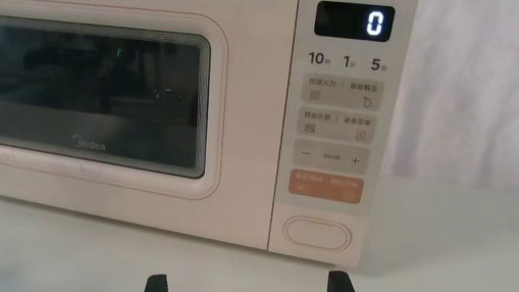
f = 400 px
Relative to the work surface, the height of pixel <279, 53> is 188 millimeters.
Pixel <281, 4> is 222 millimeters above the work surface.
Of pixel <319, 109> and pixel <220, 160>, pixel <220, 160> is lower.
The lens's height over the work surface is 235 millimeters.
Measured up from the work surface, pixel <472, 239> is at 0 millimeters.
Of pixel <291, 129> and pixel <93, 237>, pixel <291, 129> is higher.
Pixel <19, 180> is 33 millimeters above the work surface.
